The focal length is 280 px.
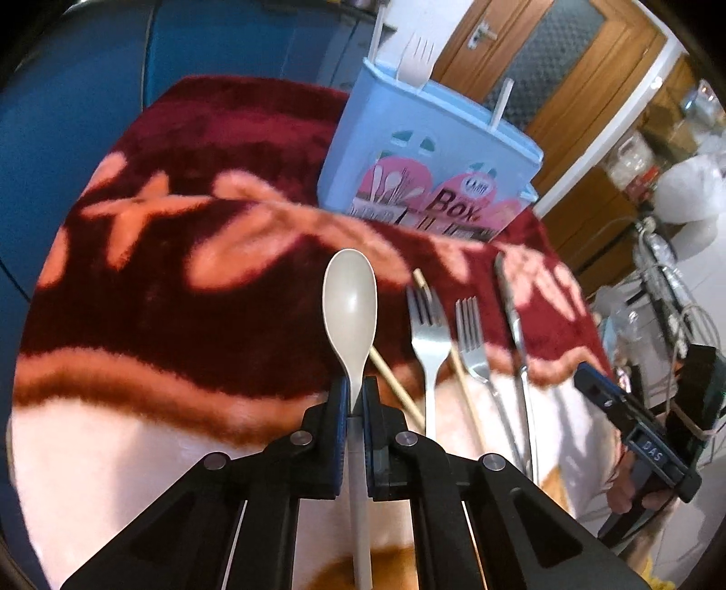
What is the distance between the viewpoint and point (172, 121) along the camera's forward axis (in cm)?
18.6

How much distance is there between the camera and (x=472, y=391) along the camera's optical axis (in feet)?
0.523

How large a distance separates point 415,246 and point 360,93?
11.9 cm

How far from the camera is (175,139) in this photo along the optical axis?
177 millimetres

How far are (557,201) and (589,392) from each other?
1.452 m

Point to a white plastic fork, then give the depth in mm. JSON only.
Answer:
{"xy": [429, 336], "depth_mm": 150}

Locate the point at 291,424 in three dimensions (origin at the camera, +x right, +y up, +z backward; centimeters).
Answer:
(-2.9, -5.0, -11.6)

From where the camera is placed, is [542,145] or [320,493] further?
[542,145]

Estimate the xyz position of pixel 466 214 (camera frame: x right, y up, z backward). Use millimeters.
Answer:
(93, 82, -216)

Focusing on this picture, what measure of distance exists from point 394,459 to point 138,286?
0.472 feet

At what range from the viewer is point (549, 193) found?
117.1 centimetres

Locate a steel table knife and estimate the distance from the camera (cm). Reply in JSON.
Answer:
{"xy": [512, 312], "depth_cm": 20.3}

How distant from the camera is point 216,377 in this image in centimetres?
11.2

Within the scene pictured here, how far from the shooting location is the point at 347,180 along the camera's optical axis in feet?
0.586

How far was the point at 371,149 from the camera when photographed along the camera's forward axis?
0.505ft

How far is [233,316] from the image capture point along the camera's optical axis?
129mm

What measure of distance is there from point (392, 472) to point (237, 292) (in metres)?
0.112

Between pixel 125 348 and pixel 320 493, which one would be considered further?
pixel 125 348

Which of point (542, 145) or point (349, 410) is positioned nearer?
point (349, 410)

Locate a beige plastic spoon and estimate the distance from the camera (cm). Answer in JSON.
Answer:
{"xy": [349, 299], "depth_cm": 13.0}

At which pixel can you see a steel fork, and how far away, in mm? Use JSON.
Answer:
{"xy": [472, 336], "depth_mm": 177}
